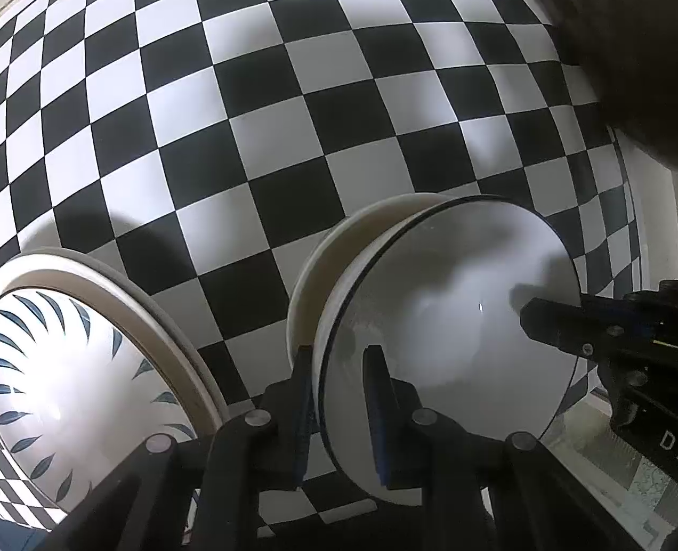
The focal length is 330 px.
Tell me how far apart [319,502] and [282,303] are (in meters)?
0.15

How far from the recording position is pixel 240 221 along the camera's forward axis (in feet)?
0.54

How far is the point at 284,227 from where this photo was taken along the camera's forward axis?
0.17m

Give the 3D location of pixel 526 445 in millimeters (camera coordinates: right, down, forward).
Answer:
(45, 41, 61)

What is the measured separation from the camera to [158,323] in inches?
4.95

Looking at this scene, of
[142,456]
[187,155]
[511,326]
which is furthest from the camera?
[187,155]

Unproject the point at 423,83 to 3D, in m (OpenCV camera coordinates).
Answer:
(0.052, -0.117, 0.168)

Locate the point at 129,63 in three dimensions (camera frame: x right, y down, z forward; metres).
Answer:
(-0.130, -0.130, 0.137)

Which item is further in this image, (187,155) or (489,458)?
(187,155)

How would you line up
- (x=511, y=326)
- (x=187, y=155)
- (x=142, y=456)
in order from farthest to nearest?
(x=187, y=155), (x=511, y=326), (x=142, y=456)

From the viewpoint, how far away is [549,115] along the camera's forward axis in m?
0.18

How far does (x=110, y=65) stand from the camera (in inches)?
5.29

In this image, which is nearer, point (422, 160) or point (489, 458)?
point (489, 458)

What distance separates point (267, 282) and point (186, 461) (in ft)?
0.37

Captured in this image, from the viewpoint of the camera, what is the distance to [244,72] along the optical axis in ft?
0.50

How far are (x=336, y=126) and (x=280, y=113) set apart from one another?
0.03m

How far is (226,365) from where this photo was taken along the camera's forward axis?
172 mm

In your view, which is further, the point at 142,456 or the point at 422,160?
the point at 422,160

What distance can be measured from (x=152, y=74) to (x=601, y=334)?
25.2 cm

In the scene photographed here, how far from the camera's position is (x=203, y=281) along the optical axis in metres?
0.17

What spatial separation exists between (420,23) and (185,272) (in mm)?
214

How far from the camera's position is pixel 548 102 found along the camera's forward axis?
7.17 inches

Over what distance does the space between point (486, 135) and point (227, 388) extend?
222 millimetres
